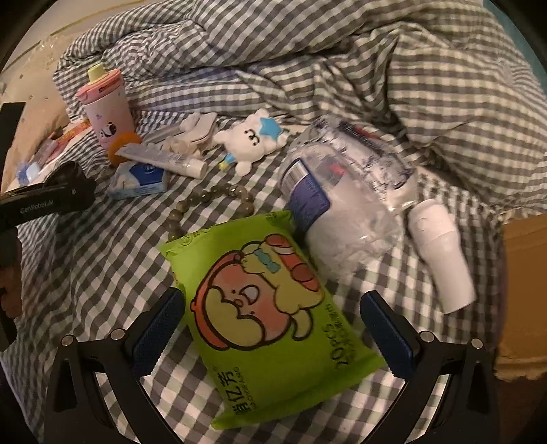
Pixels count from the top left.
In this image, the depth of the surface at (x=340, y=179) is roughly 13.9 centimeters.
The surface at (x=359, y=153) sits 19.2 centimeters from the camera.
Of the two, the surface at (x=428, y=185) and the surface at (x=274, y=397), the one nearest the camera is the surface at (x=274, y=397).
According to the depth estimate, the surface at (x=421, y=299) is 13.4 centimeters from the camera.
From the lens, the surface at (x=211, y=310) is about 10.2 centimeters away.
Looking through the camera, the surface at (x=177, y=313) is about 9.5 centimeters away.
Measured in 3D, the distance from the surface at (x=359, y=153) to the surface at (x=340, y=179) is 7.9 centimeters.
